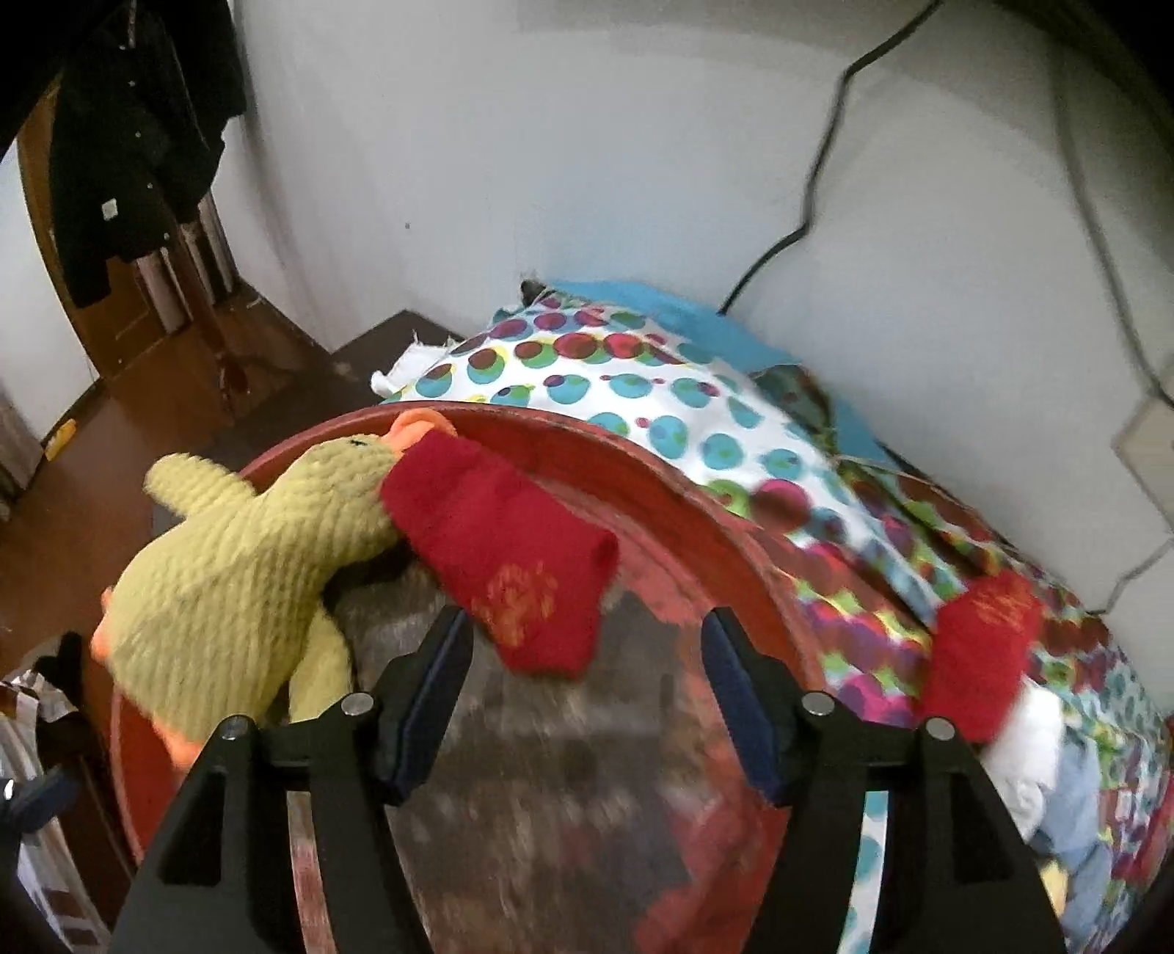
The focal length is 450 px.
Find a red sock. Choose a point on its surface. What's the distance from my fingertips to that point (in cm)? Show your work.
Where the fingertips would meet: pixel (590, 622), depth ~ 12.9 cm
Red sock: pixel (507, 551), depth ~ 15.7 cm
Forward = object depth - fingertip depth = 15.7 - 12.9 = 2.8 cm
Right of the fingertips ~ -2.9 cm
Down from the fingertips ~ -1.8 cm
Straight-line distance = sqrt(forward**2 + right**2 + down**2) = sqrt(2.8**2 + (-2.9)**2 + (-1.8)**2) = 4.4 cm
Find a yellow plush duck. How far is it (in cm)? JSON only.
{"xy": [218, 617], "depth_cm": 12.4}
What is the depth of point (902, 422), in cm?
25.0
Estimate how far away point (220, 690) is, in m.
0.12
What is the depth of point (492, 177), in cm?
34.7
